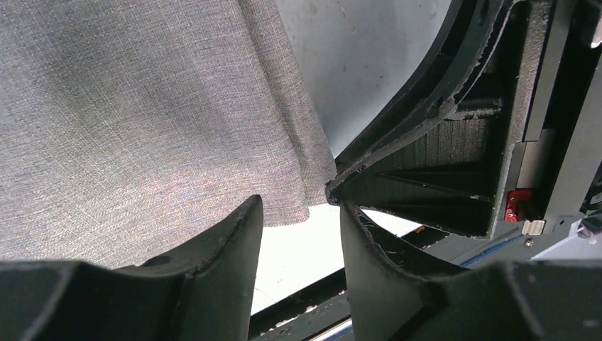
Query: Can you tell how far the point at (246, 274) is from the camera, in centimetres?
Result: Approximately 11.1 cm.
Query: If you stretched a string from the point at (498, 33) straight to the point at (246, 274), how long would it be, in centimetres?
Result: Approximately 11.2 cm.
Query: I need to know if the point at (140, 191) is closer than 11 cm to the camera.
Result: No.
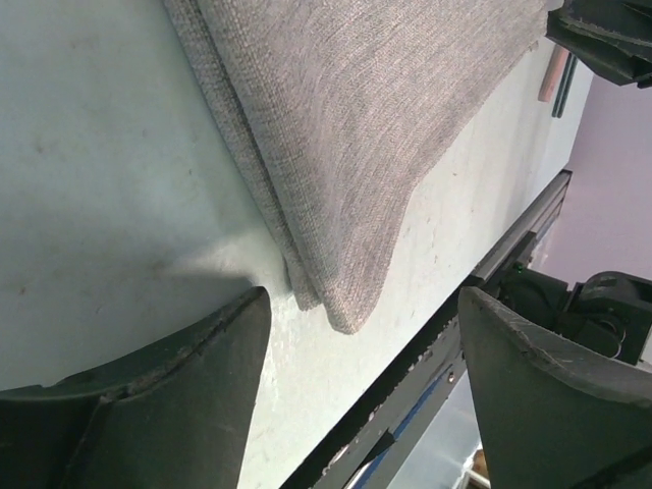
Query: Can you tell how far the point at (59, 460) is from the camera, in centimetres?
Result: Approximately 5.9 cm.
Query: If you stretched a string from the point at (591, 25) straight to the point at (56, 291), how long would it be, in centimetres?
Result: Approximately 30.6 cm.
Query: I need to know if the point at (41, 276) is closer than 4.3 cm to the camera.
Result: No.
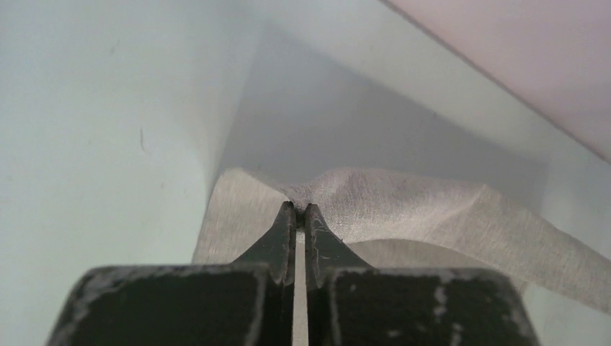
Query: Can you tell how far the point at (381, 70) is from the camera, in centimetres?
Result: Approximately 34.7 cm.
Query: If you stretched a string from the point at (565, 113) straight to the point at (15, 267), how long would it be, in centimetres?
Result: Approximately 65.7 cm.
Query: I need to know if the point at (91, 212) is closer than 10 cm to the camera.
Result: No.
